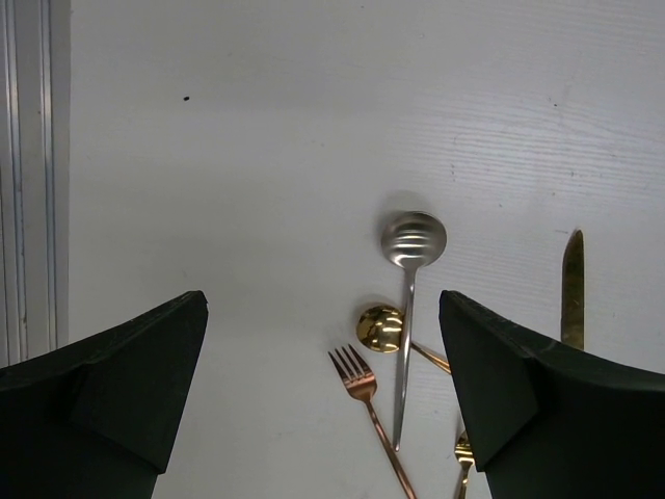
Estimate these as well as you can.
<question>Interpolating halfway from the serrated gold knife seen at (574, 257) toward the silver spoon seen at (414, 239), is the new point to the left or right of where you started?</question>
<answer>left</answer>
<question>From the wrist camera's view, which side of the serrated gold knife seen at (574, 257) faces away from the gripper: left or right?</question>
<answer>right</answer>
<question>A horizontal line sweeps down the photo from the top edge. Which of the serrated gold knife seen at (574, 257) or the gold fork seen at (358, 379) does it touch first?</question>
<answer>the serrated gold knife</answer>
